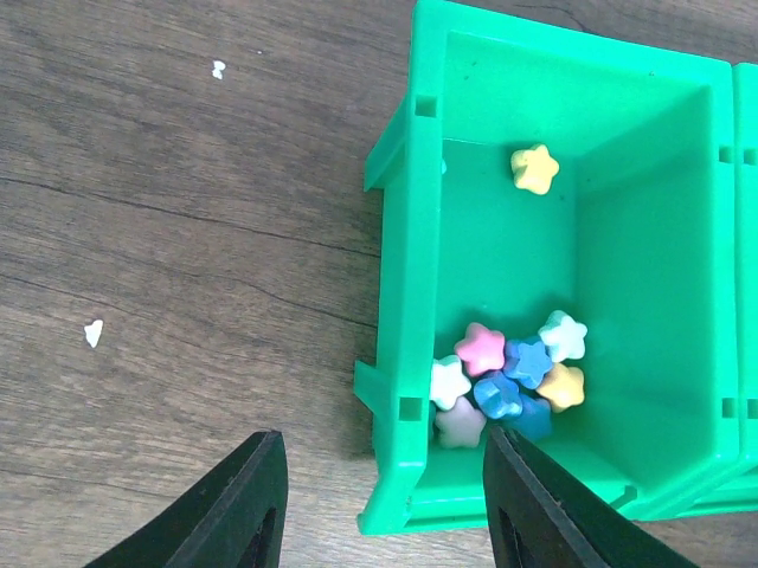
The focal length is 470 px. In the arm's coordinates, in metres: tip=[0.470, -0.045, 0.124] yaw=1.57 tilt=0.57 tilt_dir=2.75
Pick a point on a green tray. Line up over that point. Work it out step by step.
Green tray: pixel (624, 247)
Spot straight below the gripper: (326, 391)
Offset right in the picture ≈ 0.125 m
Offset up in the picture ≈ 0.061 m
Picture right, in the arm's axes = (cos(yaw), sin(yaw)) = (cos(1.57), sin(1.57)) = (0.001, 1.000)
Picture up, in the arm's axes = (-sin(yaw), cos(yaw)) = (-1.000, 0.001)
Move = offset right · picture right + offset up · picture up = 0.125 · (0.001, 1.000) + 0.061 · (-1.000, 0.001) = (-0.061, 0.125) m
Goal = tip + move = (0.470, -0.045) + (-0.061, 0.125) = (0.409, 0.080) m
Length of the move = √((-0.061)² + 0.125²) = 0.139 m
Lined up already (within 0.02 m)? 0.139 ≥ 0.02, so no
